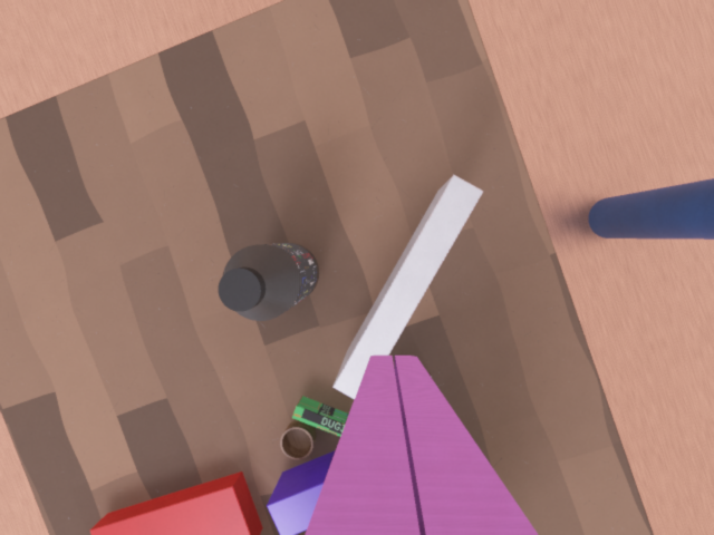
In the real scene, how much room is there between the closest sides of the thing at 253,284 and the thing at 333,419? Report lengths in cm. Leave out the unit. 9.8
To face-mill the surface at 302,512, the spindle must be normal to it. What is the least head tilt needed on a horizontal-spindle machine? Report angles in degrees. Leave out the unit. 90
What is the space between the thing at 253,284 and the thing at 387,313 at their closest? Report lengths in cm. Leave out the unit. 6.0
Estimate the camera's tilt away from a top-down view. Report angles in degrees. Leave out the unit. 6
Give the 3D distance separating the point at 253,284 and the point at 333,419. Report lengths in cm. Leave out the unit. 20.0
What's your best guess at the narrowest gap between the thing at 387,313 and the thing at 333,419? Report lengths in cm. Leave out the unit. 5.8
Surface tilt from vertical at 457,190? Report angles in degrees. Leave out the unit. 90
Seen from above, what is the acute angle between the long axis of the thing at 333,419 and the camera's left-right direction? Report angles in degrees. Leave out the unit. 20
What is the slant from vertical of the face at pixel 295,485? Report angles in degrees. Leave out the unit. 0
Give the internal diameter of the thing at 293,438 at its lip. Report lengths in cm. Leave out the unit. 3.0
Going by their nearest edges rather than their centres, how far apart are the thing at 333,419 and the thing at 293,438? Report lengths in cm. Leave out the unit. 1.0
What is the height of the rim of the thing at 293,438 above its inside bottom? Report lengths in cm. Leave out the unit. 2.0
